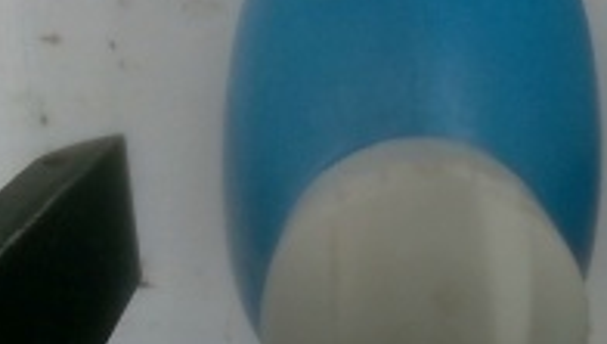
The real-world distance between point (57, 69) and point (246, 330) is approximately 12.8 centimeters.
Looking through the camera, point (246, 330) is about 28.5 centimeters away.
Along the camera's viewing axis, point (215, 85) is 25.2 centimeters out.
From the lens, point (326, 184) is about 6.4 centimeters away.
